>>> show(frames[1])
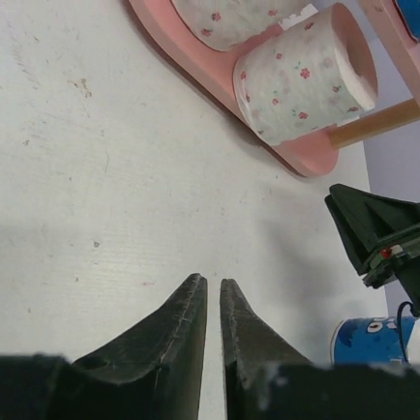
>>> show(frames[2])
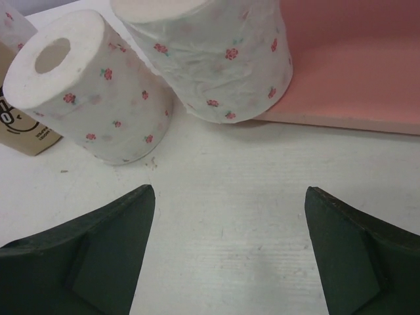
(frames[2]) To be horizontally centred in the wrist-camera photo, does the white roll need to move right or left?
Right.
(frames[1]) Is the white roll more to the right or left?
Right.
